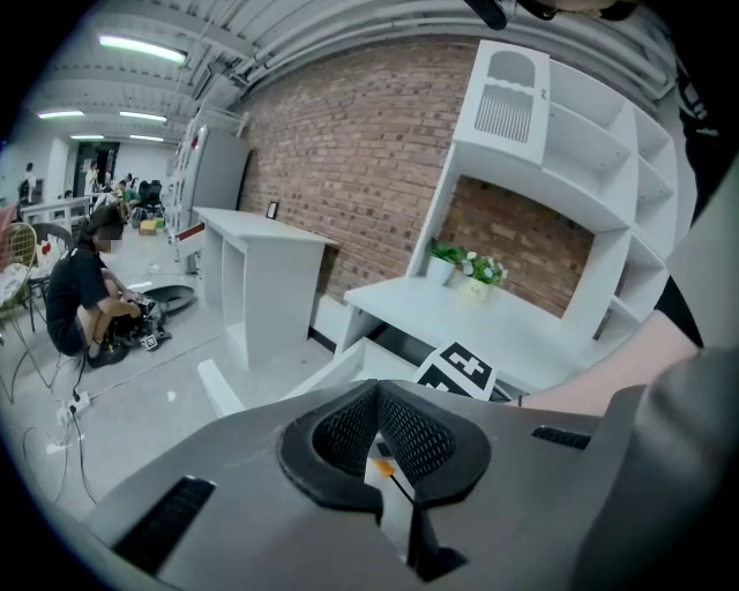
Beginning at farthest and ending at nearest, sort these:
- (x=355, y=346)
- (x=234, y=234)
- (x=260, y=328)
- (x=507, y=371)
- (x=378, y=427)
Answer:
(x=260, y=328), (x=234, y=234), (x=355, y=346), (x=507, y=371), (x=378, y=427)

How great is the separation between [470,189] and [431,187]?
193 mm

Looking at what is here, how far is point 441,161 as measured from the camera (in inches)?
28.38

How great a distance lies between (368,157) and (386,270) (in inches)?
27.02

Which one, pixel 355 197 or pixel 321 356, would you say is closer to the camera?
pixel 355 197

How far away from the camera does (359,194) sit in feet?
3.102

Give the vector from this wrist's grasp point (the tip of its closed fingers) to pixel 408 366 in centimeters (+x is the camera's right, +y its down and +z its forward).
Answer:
(6.4, 9.9, 23.6)

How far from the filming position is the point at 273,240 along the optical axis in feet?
2.231

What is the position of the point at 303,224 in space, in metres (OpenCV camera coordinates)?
(-0.512, -0.504, 1.171)

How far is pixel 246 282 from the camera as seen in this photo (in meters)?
0.646

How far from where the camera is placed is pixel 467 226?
0.741m

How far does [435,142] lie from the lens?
707mm

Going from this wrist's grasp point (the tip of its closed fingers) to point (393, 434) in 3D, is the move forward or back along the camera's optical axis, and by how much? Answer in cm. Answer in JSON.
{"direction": "back", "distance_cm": 2.5}

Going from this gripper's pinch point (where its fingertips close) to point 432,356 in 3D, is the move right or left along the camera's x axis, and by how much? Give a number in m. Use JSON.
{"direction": "right", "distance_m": 0.046}

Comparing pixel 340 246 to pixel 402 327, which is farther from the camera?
pixel 340 246

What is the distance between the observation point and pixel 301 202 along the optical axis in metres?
1.145

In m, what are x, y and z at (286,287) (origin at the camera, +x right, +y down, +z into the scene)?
(-0.454, -0.030, 0.860)

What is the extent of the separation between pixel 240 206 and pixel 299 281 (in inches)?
61.30

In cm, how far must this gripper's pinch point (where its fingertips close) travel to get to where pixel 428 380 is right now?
5.7

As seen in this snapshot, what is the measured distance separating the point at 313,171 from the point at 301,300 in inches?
35.97

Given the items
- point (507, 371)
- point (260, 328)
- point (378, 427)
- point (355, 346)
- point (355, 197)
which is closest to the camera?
point (378, 427)

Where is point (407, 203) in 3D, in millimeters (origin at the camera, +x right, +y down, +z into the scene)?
(174, -471, 845)

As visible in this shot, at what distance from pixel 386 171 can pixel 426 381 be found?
1.038m

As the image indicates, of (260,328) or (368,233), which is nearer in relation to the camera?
(260,328)

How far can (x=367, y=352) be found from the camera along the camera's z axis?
1.270 feet

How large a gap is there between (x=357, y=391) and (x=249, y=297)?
0.809 meters

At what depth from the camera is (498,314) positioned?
1.791ft
